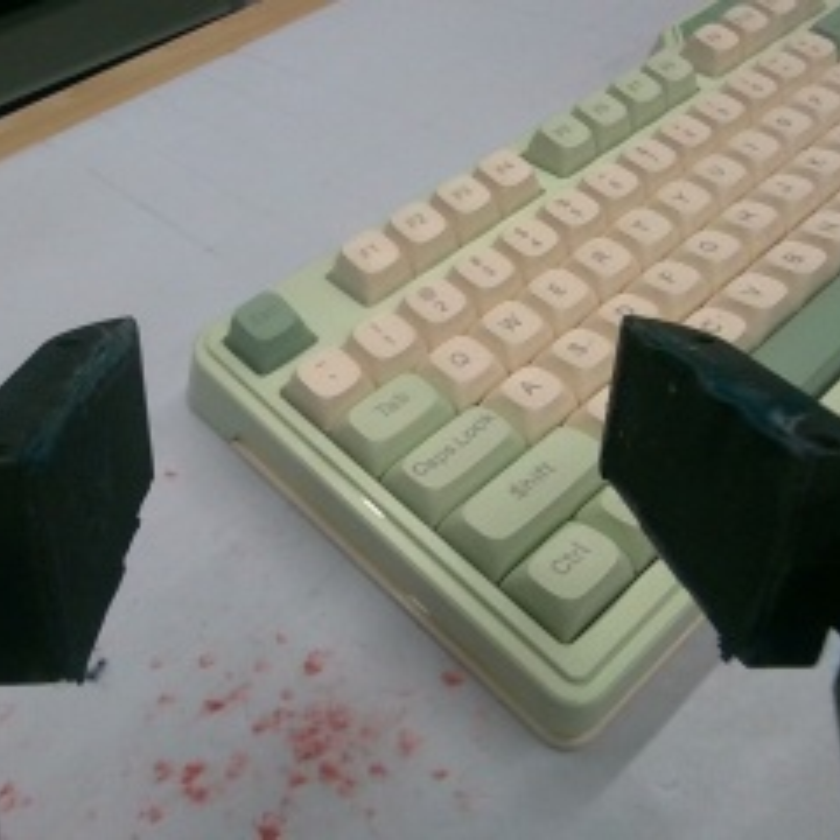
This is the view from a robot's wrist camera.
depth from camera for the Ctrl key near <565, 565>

6 in

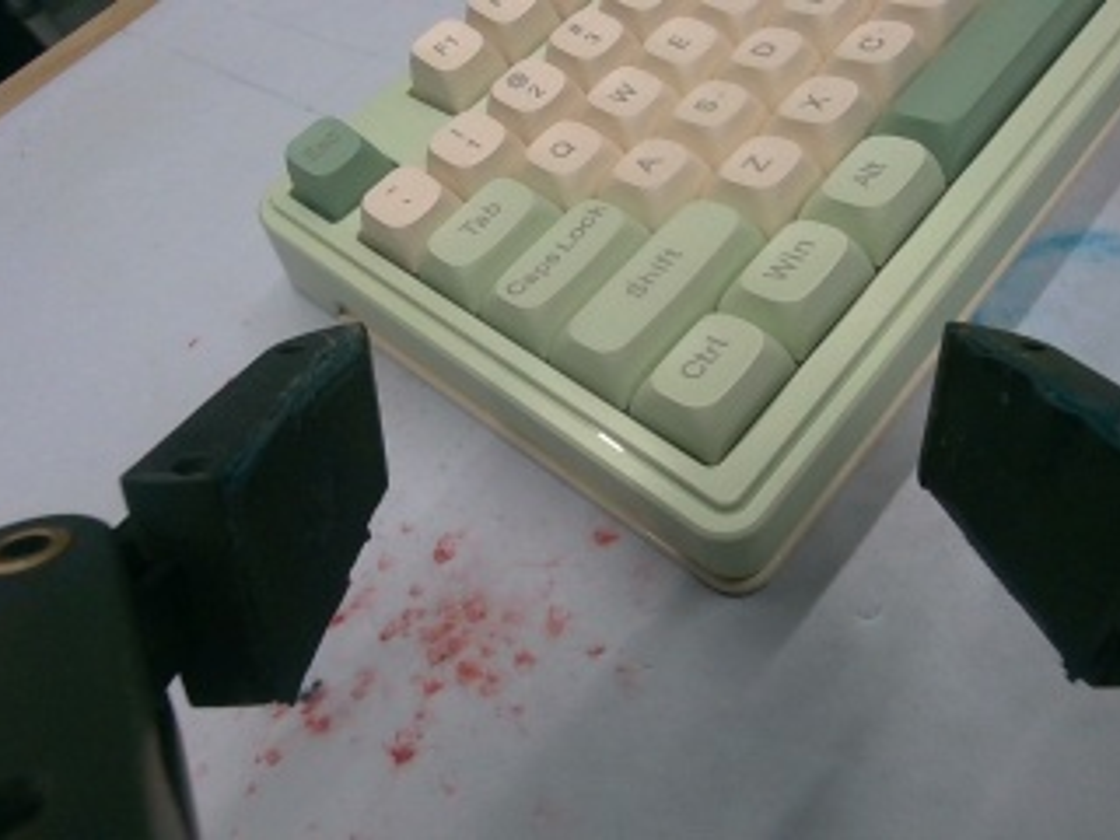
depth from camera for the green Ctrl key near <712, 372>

5 in

